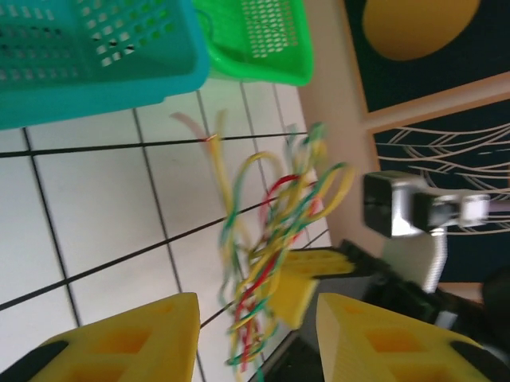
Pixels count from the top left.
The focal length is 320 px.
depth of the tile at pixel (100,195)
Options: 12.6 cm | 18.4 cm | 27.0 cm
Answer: 27.0 cm
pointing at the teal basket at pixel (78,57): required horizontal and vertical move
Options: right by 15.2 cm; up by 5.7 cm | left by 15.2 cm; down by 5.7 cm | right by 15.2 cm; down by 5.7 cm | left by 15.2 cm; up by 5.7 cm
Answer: left by 15.2 cm; up by 5.7 cm
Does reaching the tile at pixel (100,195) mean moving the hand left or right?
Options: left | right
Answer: left
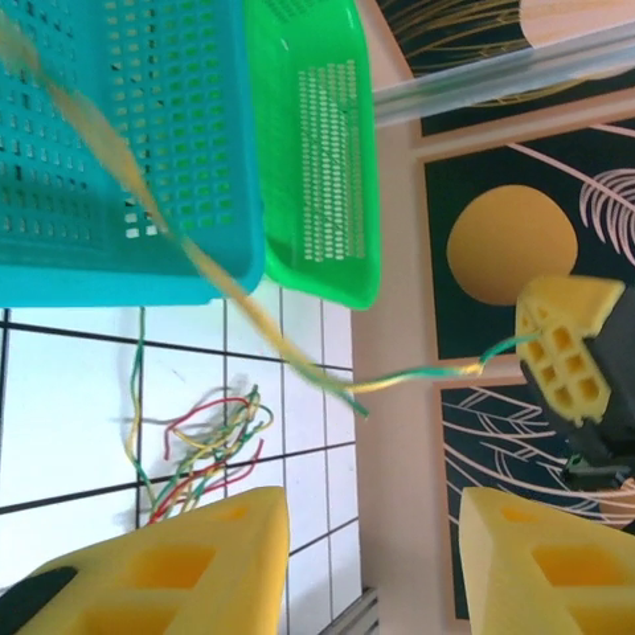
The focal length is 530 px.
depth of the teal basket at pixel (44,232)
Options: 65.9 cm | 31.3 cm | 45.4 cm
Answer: 31.3 cm
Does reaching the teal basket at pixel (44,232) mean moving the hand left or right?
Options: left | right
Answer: left
